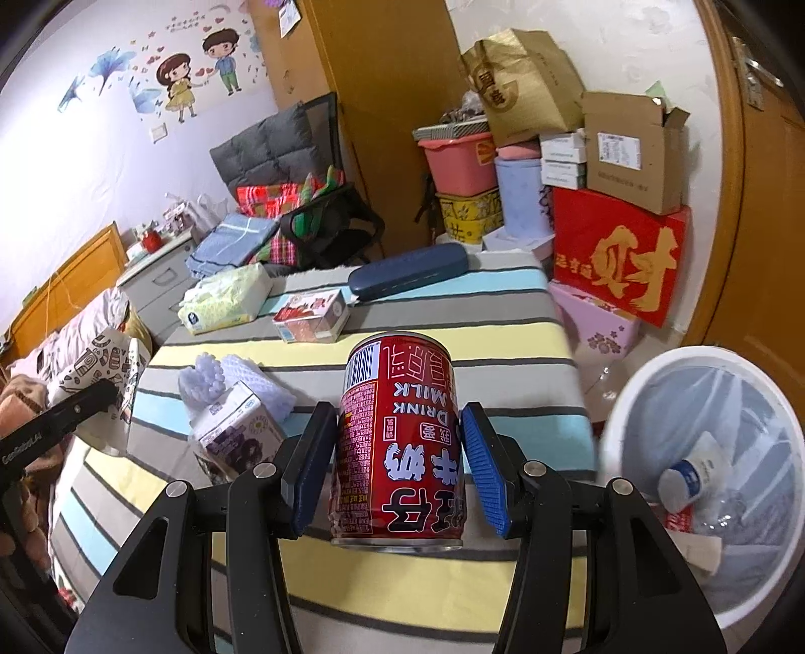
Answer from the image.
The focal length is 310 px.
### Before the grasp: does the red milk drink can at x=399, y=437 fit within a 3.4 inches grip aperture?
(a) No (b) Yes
(b) Yes

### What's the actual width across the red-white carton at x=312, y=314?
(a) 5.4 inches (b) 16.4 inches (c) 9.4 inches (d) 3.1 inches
(d) 3.1 inches

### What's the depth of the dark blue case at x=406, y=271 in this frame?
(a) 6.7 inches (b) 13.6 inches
(b) 13.6 inches

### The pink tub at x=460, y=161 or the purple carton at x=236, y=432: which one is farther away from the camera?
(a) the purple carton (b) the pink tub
(b) the pink tub

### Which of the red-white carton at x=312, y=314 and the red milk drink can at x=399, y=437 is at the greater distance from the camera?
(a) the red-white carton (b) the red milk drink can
(a) the red-white carton

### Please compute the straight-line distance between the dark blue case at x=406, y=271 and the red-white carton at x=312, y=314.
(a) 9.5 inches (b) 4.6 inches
(b) 4.6 inches

